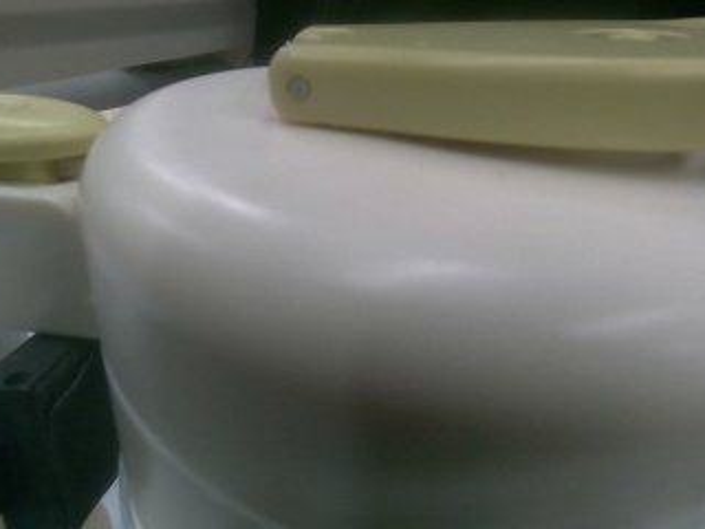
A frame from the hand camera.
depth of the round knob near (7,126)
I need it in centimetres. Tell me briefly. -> About 6.7 cm from the camera.
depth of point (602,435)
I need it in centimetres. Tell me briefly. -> About 4.7 cm from the camera.
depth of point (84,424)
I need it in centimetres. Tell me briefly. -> About 6.9 cm from the camera.
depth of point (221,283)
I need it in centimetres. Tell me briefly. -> About 5.0 cm from the camera.
